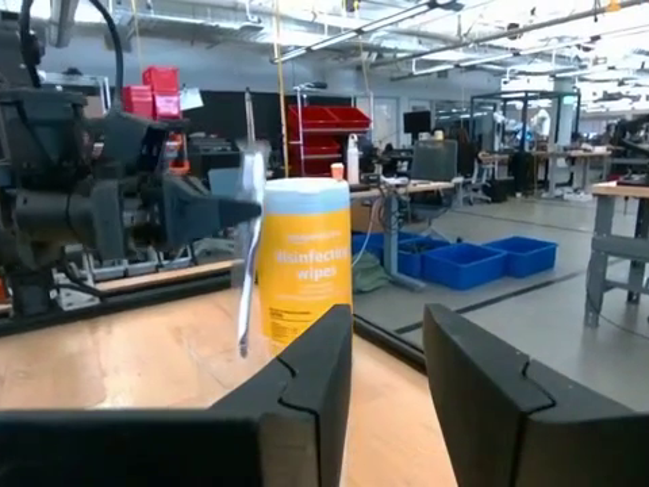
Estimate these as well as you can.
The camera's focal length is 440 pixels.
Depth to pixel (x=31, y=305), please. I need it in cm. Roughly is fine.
Roughly 64 centimetres.

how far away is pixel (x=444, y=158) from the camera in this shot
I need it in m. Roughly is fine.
Depth: 3.68 metres.

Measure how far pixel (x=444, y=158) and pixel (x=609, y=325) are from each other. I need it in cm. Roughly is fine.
~184 centimetres

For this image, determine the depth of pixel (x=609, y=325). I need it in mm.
About 2411 millimetres.

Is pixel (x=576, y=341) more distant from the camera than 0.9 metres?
Yes.

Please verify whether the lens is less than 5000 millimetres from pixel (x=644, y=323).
Yes.

